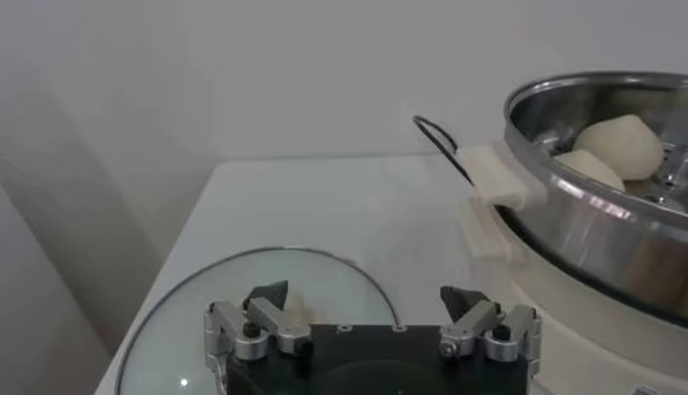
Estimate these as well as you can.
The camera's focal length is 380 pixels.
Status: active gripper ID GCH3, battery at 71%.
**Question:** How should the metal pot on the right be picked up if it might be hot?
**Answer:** By its side handles

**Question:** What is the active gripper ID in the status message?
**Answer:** GCH3

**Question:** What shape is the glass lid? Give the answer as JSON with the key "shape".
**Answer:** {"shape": "round"}

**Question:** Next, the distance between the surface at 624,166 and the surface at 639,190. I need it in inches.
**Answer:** About 1.1in.

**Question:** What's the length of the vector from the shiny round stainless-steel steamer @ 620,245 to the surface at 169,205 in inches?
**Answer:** About 29.0in.

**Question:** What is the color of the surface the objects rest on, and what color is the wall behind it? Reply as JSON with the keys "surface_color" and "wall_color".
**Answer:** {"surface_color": "white", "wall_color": "white"}

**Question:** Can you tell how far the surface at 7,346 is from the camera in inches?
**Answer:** About 21.5in.

